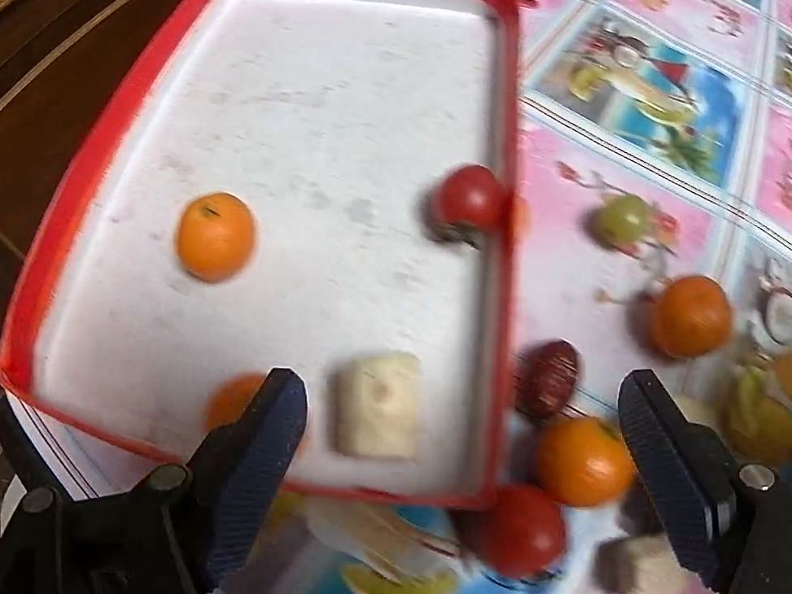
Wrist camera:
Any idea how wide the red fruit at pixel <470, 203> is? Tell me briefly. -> I'd estimate 3.2 cm.
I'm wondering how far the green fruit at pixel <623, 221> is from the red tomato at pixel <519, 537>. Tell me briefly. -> My estimate is 13.8 cm.
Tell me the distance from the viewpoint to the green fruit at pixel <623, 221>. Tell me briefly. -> I'd say 21.4 cm.
